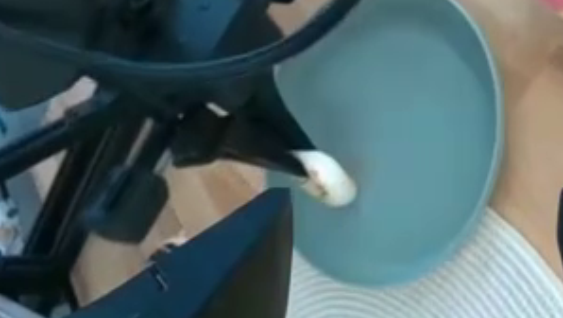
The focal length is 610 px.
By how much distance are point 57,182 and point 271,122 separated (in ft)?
1.278

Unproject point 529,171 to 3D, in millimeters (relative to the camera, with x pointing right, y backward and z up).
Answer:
(128, -301, -7)

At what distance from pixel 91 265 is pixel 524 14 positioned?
50.9 cm

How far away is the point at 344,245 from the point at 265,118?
0.097 meters

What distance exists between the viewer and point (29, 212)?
0.703 m

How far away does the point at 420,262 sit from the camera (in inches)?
13.41

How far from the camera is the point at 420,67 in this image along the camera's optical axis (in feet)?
1.155

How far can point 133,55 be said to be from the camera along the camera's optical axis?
0.289 meters

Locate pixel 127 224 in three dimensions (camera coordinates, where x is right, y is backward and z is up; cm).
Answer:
(-6.9, -30.2, -3.0)

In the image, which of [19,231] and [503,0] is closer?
[503,0]

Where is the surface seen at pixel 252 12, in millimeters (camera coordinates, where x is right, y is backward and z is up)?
(-12, -279, 66)

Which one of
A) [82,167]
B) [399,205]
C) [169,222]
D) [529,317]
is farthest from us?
[82,167]

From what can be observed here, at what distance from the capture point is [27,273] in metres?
0.670

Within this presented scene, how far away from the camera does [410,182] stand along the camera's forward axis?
0.354m

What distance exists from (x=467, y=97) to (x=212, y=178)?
0.251 m

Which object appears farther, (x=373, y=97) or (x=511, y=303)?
(x=373, y=97)

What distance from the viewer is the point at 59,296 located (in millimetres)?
692

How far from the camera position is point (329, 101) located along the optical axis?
0.406 m

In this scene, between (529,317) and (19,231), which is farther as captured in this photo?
(19,231)

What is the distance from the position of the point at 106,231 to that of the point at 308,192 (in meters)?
0.131

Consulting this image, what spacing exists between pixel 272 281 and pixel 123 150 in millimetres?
542

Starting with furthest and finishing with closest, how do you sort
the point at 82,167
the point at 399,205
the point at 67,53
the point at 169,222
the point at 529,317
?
1. the point at 82,167
2. the point at 169,222
3. the point at 399,205
4. the point at 529,317
5. the point at 67,53

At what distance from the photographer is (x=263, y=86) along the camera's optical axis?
1.144 feet
